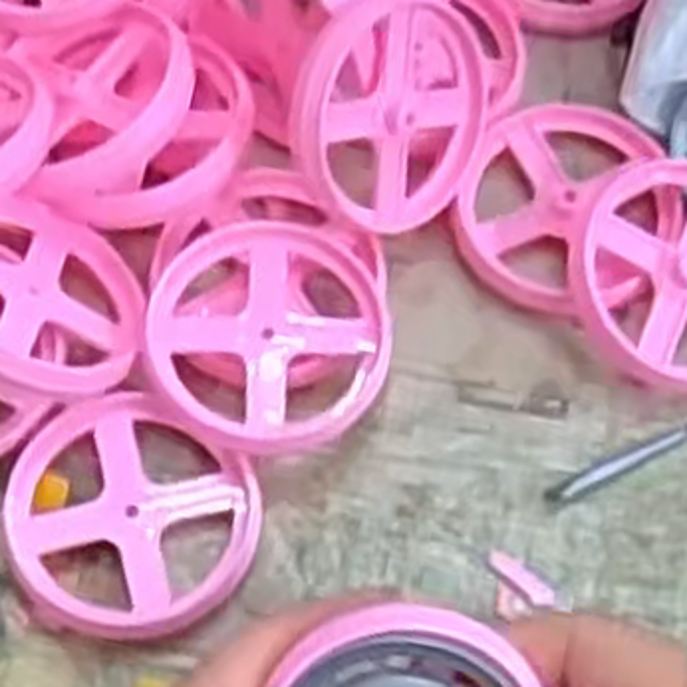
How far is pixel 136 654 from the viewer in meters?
0.365

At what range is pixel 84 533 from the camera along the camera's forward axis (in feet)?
1.213

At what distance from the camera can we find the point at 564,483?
386 mm

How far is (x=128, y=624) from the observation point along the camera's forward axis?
0.362 metres

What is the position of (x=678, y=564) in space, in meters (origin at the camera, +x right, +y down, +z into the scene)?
(0.087, 0.058, 0.379)

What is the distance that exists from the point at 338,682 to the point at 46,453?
0.114 meters

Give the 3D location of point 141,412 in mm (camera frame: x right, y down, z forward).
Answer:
(-54, 18, 385)

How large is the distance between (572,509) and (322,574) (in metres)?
0.069

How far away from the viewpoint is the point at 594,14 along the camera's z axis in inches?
17.56

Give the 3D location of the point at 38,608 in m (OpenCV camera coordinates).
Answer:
(-0.078, 0.068, 0.368)

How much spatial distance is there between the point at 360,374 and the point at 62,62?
133 mm

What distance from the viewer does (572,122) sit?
42.5 centimetres

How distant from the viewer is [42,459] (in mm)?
378

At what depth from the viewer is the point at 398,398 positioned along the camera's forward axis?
0.400m

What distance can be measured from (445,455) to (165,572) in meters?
0.082

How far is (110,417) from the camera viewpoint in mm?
385
